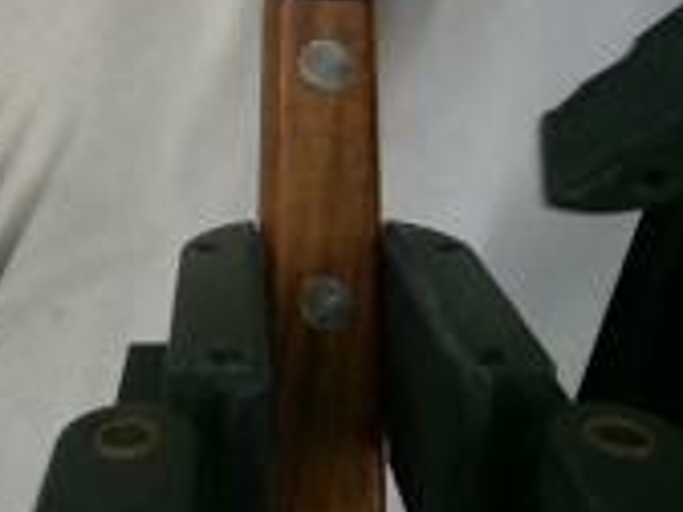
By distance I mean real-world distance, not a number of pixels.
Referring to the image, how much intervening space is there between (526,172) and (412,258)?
79 millimetres

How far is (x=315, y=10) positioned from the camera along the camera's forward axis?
8.9 cm

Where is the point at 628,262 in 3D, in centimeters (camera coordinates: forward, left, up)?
(16.8, -5.2, -0.1)

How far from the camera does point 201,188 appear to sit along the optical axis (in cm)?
14.5

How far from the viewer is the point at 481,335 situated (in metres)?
0.076

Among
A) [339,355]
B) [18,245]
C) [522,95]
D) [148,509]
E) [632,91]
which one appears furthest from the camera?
[522,95]

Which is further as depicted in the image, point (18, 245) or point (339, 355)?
point (18, 245)

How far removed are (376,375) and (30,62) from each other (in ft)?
0.276

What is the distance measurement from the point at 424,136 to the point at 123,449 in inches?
4.03

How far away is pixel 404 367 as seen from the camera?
3.39 inches

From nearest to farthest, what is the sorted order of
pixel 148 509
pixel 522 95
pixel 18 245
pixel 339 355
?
pixel 148 509 → pixel 339 355 → pixel 18 245 → pixel 522 95

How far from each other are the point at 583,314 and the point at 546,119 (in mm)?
50

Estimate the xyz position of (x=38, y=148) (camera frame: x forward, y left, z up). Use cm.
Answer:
(13.8, 4.9, 1.7)

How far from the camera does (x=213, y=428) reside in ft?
0.233

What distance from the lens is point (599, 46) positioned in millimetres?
166

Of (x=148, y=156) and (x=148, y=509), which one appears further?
(x=148, y=156)

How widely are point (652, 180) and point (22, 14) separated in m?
0.098

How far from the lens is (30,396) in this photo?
13.6 cm

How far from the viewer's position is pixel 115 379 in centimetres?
13.9

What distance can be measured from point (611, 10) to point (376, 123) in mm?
95

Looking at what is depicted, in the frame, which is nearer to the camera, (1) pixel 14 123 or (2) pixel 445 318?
(2) pixel 445 318

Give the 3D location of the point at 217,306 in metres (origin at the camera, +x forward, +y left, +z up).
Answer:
(0.081, 0.012, -0.005)

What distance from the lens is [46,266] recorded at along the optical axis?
13.7 centimetres
